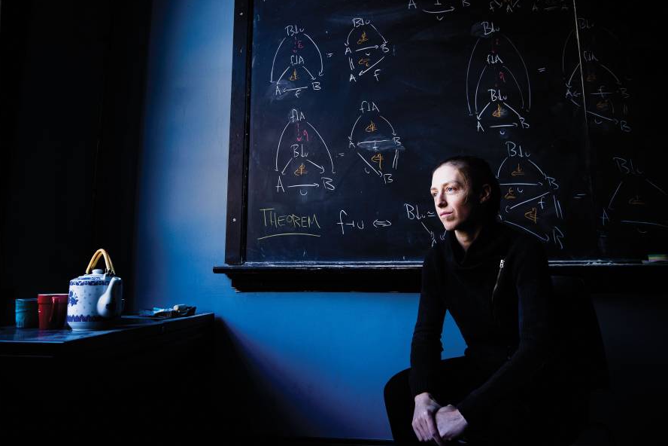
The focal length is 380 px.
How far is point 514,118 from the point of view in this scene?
189 centimetres

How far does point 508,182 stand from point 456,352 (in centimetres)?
86

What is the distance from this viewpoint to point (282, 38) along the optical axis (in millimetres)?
2163

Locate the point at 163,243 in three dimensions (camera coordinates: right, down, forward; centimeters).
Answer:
(-97, 12, 214)

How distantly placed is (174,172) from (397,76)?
1371mm

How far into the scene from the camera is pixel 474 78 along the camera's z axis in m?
1.95

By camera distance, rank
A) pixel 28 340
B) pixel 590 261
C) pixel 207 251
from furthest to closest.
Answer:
pixel 207 251
pixel 590 261
pixel 28 340

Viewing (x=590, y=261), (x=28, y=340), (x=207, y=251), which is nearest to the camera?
(x=28, y=340)

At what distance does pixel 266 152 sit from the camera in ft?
6.86

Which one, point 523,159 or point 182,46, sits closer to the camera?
point 523,159

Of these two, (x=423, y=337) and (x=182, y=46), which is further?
(x=182, y=46)

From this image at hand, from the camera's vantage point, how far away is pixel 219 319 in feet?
6.68

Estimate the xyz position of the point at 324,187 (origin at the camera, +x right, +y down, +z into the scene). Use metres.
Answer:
(-0.05, -0.19, 2.00)

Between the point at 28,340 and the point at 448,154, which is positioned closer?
the point at 28,340

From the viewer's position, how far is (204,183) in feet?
7.07

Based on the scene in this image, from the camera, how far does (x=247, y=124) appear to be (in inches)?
83.8

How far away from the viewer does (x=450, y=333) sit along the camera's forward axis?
1.83 metres

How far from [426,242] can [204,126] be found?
1415 millimetres

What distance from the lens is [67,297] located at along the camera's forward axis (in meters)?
1.42

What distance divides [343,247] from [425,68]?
41.0 inches

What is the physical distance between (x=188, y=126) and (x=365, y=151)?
1063 mm

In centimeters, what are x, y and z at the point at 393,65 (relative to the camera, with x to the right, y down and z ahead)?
(32, -84, 203)

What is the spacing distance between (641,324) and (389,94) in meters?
1.63
